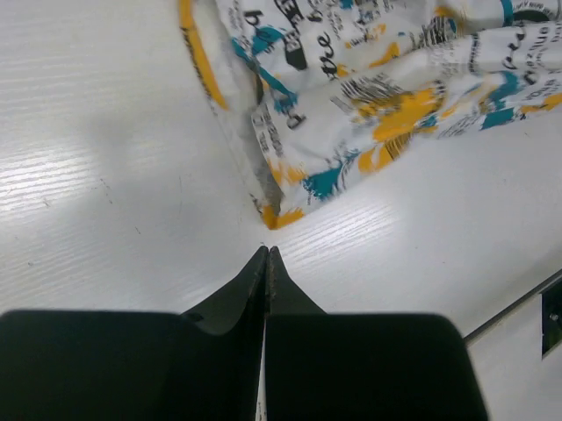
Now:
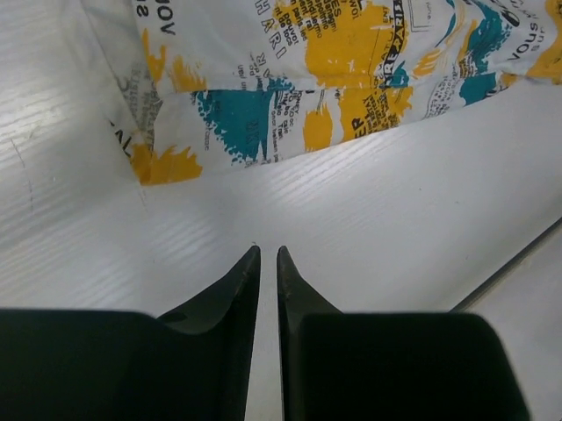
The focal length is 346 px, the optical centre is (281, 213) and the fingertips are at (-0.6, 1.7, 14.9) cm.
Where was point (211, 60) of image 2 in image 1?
[308, 159]
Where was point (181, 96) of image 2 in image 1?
[294, 186]
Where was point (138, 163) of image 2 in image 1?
[266, 216]
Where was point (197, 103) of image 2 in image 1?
[302, 183]
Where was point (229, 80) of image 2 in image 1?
[321, 166]
